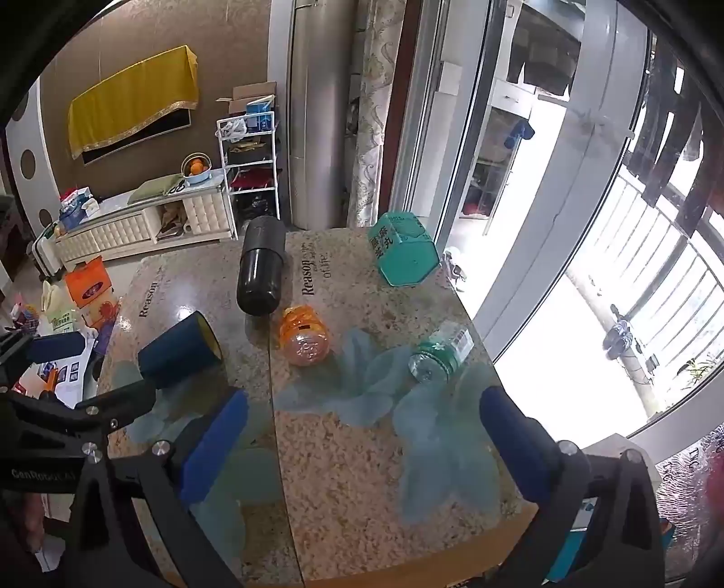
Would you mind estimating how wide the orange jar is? Roughly 6.3 centimetres.
